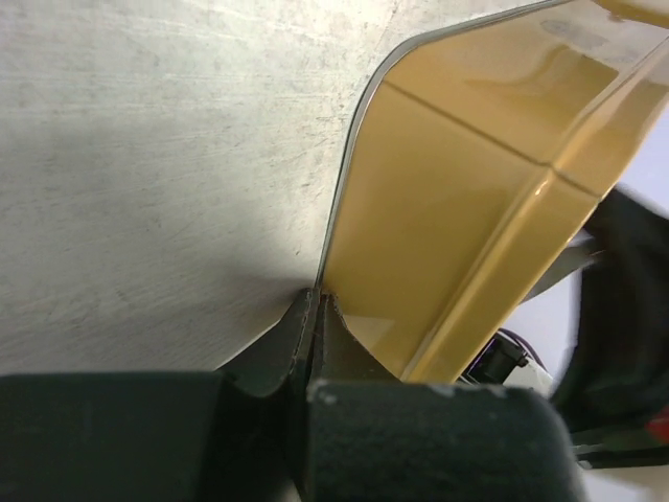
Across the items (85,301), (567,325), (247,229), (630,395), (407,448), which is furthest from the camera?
(567,325)

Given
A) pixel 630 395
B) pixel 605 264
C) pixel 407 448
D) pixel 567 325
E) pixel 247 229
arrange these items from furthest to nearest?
1. pixel 567 325
2. pixel 605 264
3. pixel 630 395
4. pixel 247 229
5. pixel 407 448

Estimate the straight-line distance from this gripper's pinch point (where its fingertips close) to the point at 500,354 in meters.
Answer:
0.490

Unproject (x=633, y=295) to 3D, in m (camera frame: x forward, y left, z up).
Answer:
(0.174, -0.129, -0.017)

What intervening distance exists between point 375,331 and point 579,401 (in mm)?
106

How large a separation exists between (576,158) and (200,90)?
0.073 m

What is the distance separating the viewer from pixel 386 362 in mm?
135

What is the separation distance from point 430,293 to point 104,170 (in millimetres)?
84

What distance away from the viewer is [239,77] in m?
0.069

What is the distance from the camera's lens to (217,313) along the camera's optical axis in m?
0.110

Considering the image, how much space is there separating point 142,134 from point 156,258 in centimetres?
2.7

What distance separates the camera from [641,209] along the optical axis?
20.2 centimetres

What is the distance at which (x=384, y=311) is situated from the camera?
0.127m

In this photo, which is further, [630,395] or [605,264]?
[605,264]

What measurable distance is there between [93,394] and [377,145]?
0.287ft

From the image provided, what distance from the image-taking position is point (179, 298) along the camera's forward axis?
0.093 m

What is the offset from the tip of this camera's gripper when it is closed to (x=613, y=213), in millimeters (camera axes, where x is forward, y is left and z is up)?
(49, -142, 37)

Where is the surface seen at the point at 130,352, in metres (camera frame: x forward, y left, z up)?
(0.091, 0.045, -0.022)

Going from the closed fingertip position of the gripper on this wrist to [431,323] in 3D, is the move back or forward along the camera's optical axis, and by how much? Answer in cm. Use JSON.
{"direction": "back", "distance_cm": 3.2}

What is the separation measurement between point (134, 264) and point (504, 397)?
67 mm

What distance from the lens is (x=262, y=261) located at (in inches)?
4.44

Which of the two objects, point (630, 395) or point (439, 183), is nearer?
point (439, 183)

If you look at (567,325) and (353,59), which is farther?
(567,325)

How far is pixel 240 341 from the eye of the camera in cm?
13.1

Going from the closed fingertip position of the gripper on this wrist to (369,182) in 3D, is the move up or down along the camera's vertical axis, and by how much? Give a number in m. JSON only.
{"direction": "up", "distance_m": 0.037}

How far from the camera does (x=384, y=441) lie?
0.098 ft

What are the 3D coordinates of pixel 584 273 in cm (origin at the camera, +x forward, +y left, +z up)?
(20.3, -12.6, -0.9)
